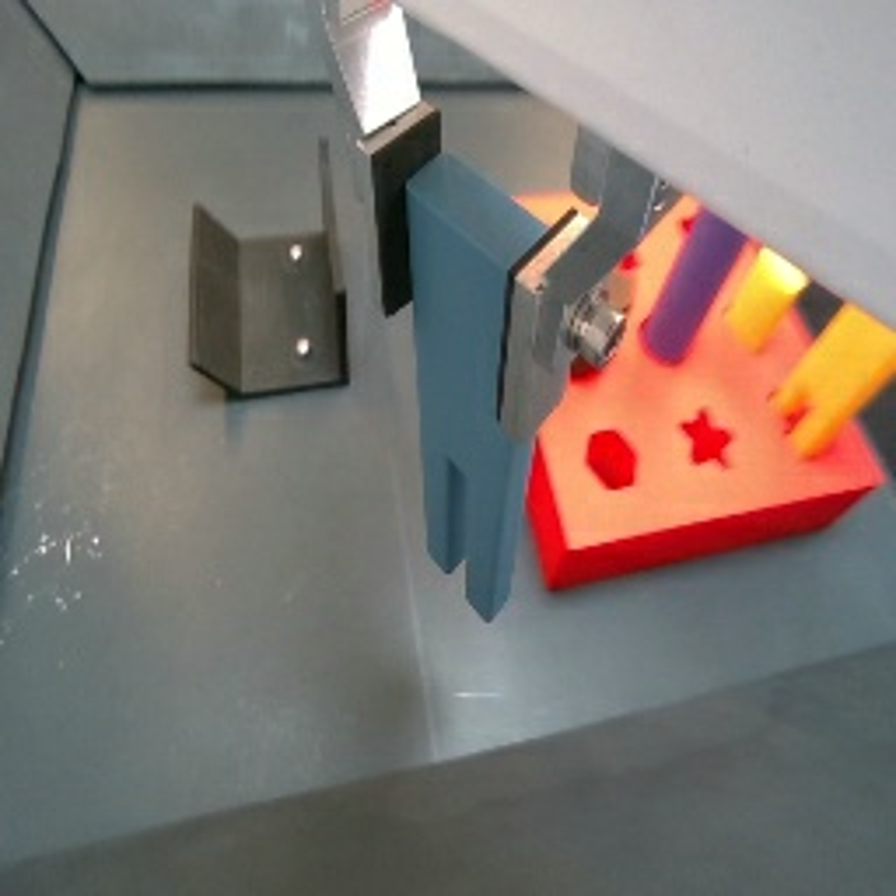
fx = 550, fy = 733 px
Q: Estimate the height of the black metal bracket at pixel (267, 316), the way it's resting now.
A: 5.3 cm.
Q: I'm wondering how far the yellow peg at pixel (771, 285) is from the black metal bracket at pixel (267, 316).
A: 36.0 cm.
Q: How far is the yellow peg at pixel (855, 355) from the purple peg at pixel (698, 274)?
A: 9.5 cm.
